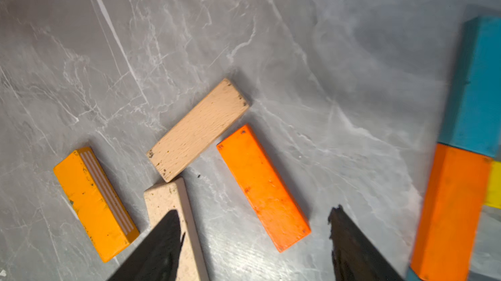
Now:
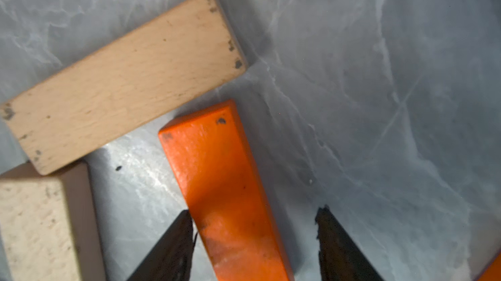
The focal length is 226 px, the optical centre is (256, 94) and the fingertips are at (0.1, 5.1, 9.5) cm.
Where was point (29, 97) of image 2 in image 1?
[159, 145]
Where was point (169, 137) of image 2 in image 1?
[222, 146]
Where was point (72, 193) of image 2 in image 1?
[180, 190]
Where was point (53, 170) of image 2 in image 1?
[171, 178]
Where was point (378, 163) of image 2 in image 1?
[333, 136]
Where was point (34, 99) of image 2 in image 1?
[161, 145]
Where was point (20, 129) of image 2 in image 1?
[156, 160]
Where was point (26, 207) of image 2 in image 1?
[161, 202]
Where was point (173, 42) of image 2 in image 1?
[216, 102]
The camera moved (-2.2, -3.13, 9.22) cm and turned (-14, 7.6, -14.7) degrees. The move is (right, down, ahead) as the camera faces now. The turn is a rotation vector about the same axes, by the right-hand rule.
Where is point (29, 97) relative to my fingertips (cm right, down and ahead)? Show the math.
In image 1: (159, 145)
Lens distortion: small
With the camera's turn undone = (159, 145) rotated by (14, -7.6, 14.7) degrees = (119, 59)
Parallax in x = 119 - 29 = 90 px
Pixels from centre = 119 - 256 = -137 px
Depth = (focal length * move right - pixels from centre * move ahead) / parallax = (226 * (-2.2) - (-137) * 9.22) / 90 = (-497.2 - (-1263.14)) / 90 = 765.94 / 90 = 8.5 cm
Right of the camera = (x - centre x) * depth / focal length = (29 - 256) * 8.5 / 226 = -8.5 cm
Down from the camera = (y - centre y) * depth / focal length = (97 - 94) * 8.5 / 226 = 0.1 cm
From the fingertips = (right, down, depth) - fingertips = (-8.5, 0.1, 8.5) - (0.1, 5.1, 9.5) = (-8.6, -5.0, -1.0) cm
Between the fingers? no
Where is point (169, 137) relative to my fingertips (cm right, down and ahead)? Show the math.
In image 1: (222, 146)
Lens distortion: small
With the camera's turn undone = (222, 146) rotated by (14, -7.6, 14.7) degrees = (186, 77)
Parallax in y = 77 - 137 = -60 px
Pixels from centre = 77 - 94 = -17 px
Depth = (focal length * move down - pixels from centre * move ahead) / parallax = (226 * (-3.13) - (-17) * 9.22) / (-60) = (-707.38 - (-156.74)) / (-60) = -550.64 / (-60) = 9.2 cm
Right of the camera = (x - centre x) * depth / focal length = (169 - 256) * 9.2 / 226 = -3.5 cm
Down from the camera = (y - centre y) * depth / focal length = (137 - 94) * 9.2 / 226 = 1.8 cm
From the fingertips = (right, down, depth) - fingertips = (-3.5, 1.8, 9.2) - (0.1, 5.1, 9.5) = (-3.6, -3.3, -0.3) cm
Between the fingers? no
